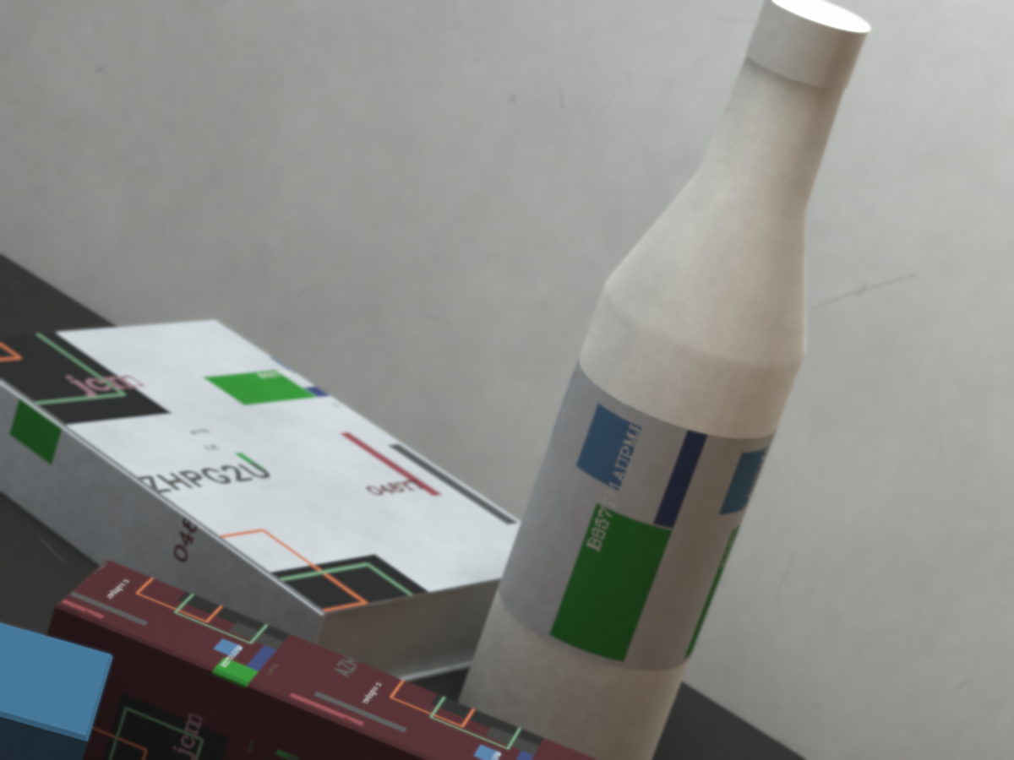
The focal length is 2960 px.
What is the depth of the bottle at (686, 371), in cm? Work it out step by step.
Real size ≈ 5.9 cm
Edge pixels: (587, 334), (784, 408)
Size in the image = √((784 - 587)² + (408 - 334)²) = 210 px
Distance from the camera = focal length · real size / size in the image = 2960 · 5.9 / 210 = 83.2 cm
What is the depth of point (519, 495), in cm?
122.9
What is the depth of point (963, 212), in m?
1.10
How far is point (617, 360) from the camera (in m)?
0.82
